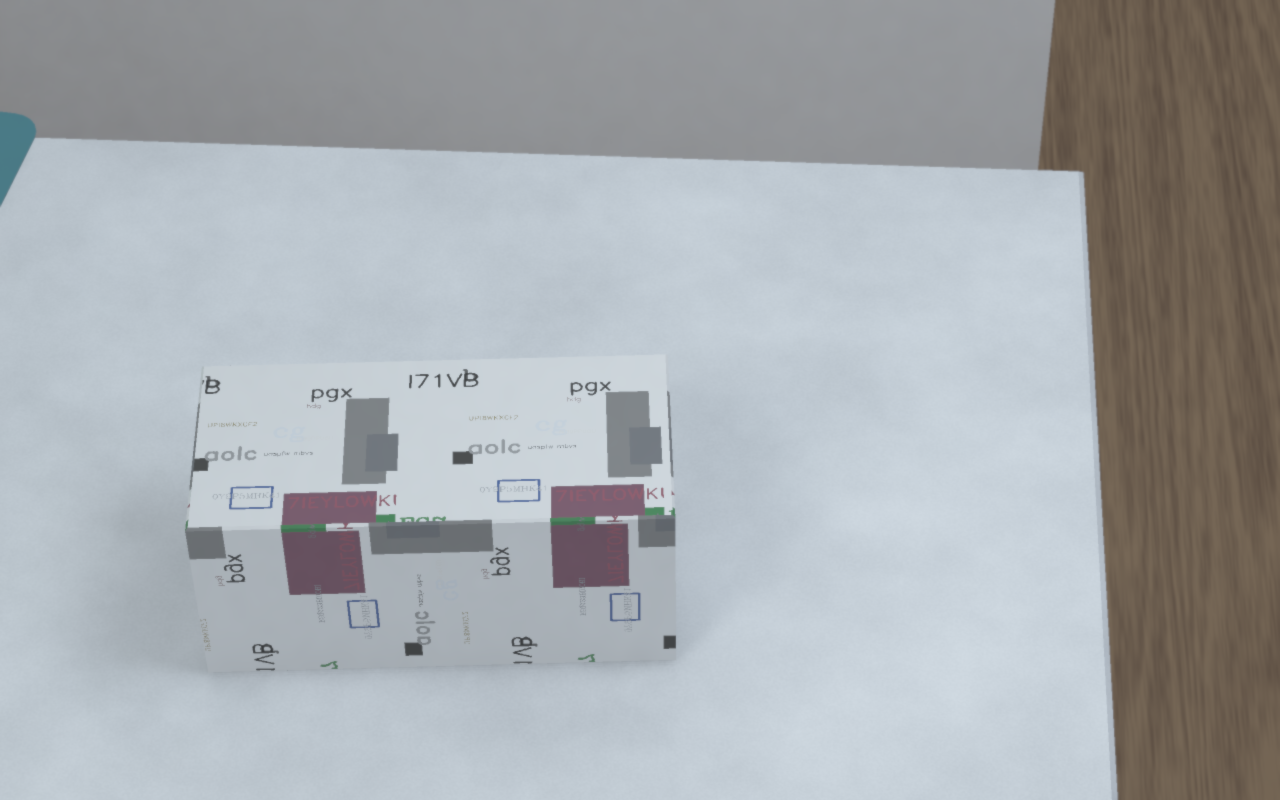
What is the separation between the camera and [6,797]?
945 mm

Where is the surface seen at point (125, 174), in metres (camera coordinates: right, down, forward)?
(-0.185, -0.081, 1.144)

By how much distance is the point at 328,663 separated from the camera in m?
0.976

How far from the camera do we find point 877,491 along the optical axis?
40.52 inches

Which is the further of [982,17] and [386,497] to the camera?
[982,17]

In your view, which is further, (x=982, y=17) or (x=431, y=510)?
(x=982, y=17)

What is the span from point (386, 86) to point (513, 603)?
1.948ft

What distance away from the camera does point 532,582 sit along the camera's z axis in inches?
37.48

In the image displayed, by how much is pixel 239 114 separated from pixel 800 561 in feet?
1.975

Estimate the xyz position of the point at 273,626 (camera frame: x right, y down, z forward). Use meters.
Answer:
(-0.111, 0.068, 0.963)

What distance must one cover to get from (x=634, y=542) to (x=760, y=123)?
598mm

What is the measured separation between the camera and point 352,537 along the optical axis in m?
0.936

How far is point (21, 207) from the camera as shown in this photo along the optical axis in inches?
44.57

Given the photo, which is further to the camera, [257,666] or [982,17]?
[982,17]

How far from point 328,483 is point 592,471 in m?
0.078

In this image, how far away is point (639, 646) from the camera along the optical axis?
974mm

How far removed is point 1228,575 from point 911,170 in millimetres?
1016

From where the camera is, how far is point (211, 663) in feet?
3.196

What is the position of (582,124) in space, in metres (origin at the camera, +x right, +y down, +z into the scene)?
(-0.027, -0.131, 1.517)

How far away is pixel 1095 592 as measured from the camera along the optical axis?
0.997 m

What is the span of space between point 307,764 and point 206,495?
0.086 meters
